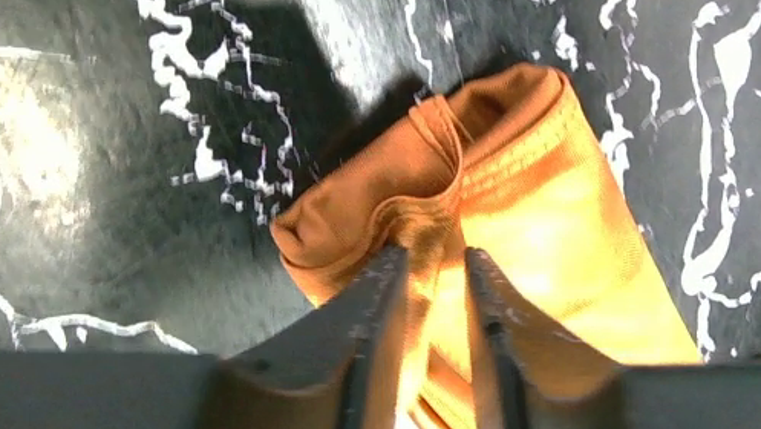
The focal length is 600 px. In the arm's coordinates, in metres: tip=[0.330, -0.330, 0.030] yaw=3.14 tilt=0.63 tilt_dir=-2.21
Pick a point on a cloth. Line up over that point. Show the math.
Cloth: pixel (495, 167)
Spot straight below the gripper: (434, 259)
Gap right in the image ≈ 0.013 m
Gap up in the image ≈ 0.025 m
Image right, in the arm's axes = (cos(yaw), sin(yaw)) = (cos(3.14), sin(3.14)) = (-1.000, 0.002)
Image up, in the arm's axes = (-sin(yaw), cos(yaw)) = (-0.002, -1.000)
Move = gap right · image right + gap up · image up = 0.013 · (-1.000, 0.002) + 0.025 · (-0.002, -1.000) = (-0.013, -0.025) m
Goal = tip + move = (0.330, -0.330) + (-0.013, -0.025) = (0.317, -0.355) m
Distance to move = √((-0.013)² + (-0.025)²) = 0.028 m
Lined up already (within 0.02 m)? 0.028 ≥ 0.02, so no
